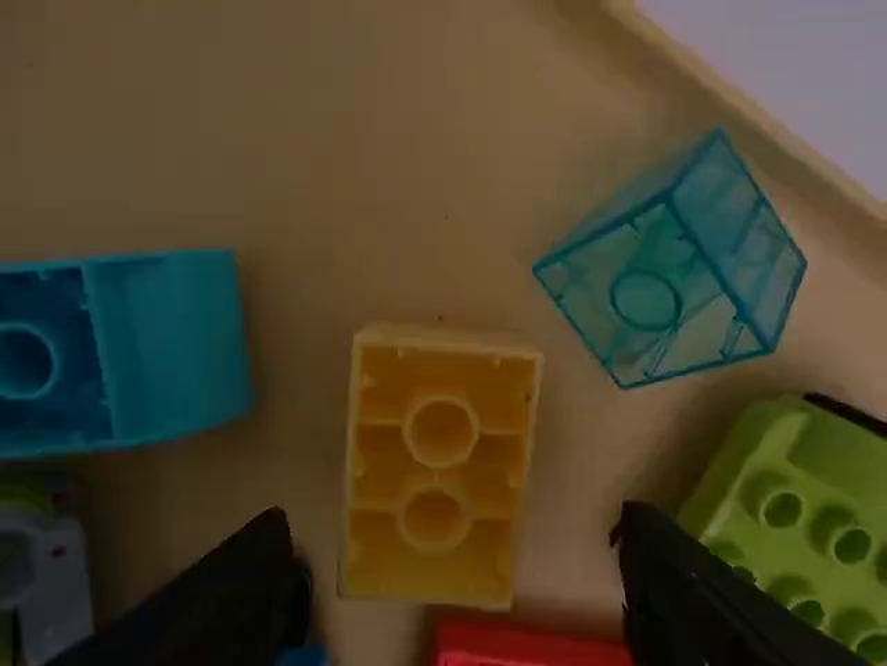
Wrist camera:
With respect to the fingers, the teal-blue block at pixel <173, 347> is located on the left.
To face the yellow block at pixel <433, 569> head-on, the hand should translate 0.005m to the left and 0.008m down.
Measured along the approach axis, the fingertips are short of the teal-blue block at pixel <173, 347> by 0.014m.
In the gripper's frame, the teal-blue block at pixel <173, 347>'s up/down displacement from the approach line is 0.030m up.
